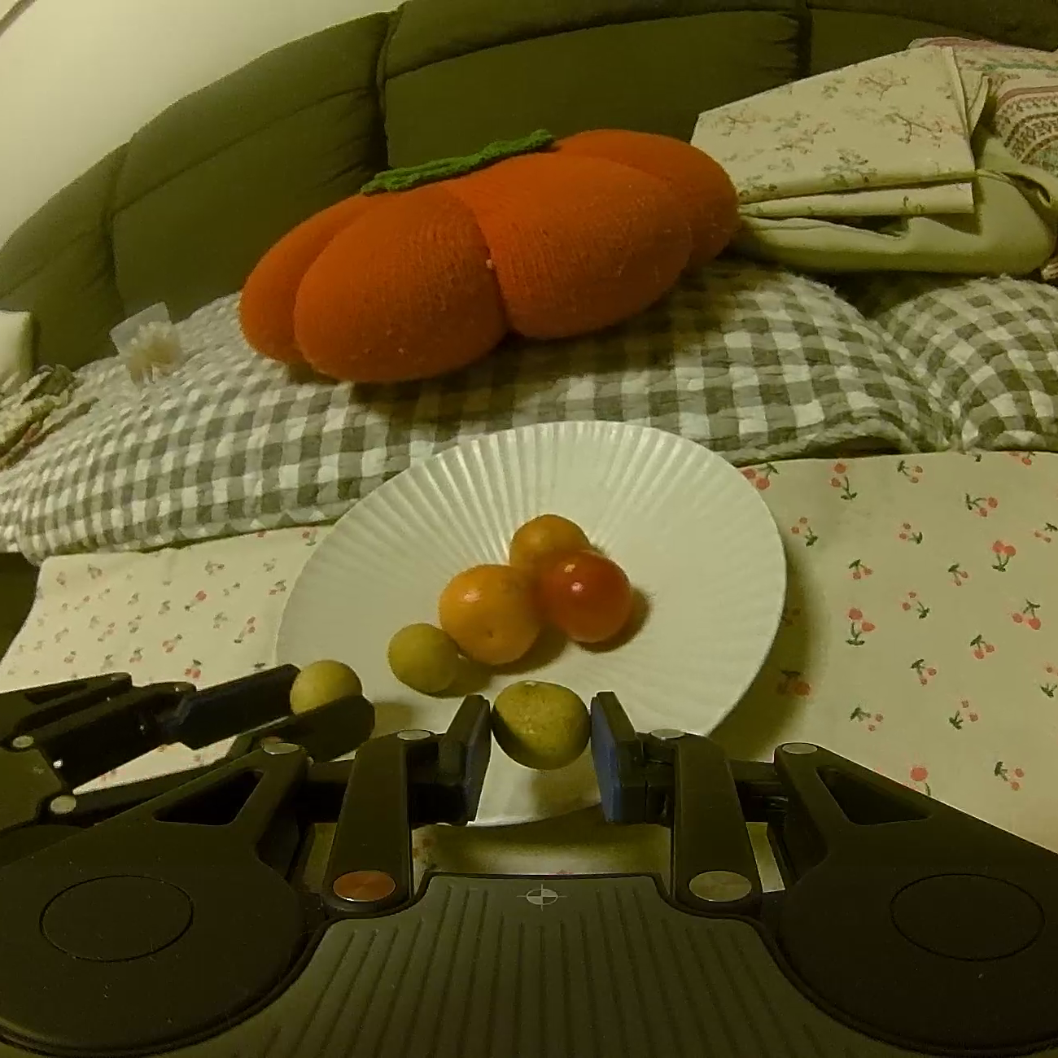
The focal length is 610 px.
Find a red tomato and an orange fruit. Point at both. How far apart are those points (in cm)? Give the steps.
Red tomato: at (585, 596), depth ~ 22.9 cm
Orange fruit: at (486, 604), depth ~ 23.5 cm
Offset in the image plane ~ 3.8 cm
Depth offset = 23.5 - 22.9 = 0.6 cm
Total distance = sqrt(offset in the image plane**2 + depth offset**2) = sqrt(3.8**2 + 0.6**2) = 3.8 cm
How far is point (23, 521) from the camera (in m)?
0.438
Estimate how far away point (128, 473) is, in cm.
39.8
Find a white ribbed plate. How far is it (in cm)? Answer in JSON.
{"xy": [689, 531], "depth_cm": 25.6}
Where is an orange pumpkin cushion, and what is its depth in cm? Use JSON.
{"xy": [563, 240], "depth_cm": 28.3}
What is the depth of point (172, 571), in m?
0.379
